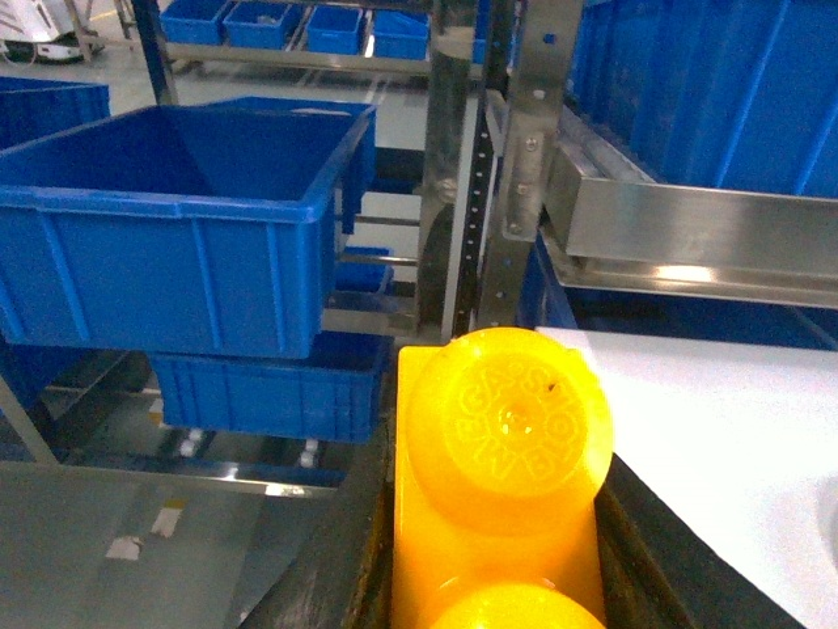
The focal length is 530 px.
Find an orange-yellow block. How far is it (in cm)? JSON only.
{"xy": [504, 433], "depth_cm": 6.9}
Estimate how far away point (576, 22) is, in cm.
48.0
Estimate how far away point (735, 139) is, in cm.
41.2
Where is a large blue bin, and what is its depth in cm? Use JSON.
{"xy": [164, 228], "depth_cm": 47.0}
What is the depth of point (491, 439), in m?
0.068
